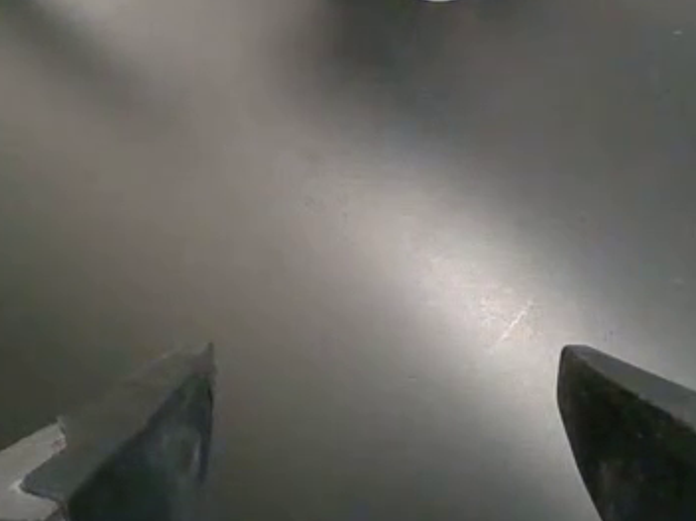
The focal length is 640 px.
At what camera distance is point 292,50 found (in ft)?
1.084

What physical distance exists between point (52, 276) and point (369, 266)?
0.524ft

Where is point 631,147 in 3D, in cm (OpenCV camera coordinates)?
(11.9, -4.8, 27.3)

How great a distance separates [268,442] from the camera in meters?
0.261

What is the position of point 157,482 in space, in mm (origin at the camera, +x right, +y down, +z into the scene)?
(-24, 29, 82)

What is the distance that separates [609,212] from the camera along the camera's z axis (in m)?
0.265

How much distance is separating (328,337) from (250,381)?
38 mm

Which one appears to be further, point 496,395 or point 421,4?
point 421,4

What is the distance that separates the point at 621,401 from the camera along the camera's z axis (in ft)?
0.288

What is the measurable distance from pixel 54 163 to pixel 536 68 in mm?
250

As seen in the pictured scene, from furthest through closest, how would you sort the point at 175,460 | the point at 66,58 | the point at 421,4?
the point at 66,58 > the point at 421,4 > the point at 175,460

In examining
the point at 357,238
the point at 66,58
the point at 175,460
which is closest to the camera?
the point at 175,460

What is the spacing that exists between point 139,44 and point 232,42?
0.190 ft

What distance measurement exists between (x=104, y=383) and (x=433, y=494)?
15.3cm

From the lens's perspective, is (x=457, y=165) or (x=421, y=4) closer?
(x=457, y=165)

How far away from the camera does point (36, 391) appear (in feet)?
0.959

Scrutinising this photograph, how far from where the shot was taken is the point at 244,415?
0.878 ft

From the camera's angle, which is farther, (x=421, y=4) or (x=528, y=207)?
(x=421, y=4)

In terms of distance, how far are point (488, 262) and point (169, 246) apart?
0.486ft

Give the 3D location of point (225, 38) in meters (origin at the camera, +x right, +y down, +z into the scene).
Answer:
(-0.066, -0.119, 0.343)

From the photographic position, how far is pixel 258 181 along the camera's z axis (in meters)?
0.306

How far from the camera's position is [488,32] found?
30.8 cm

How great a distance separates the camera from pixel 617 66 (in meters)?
0.287
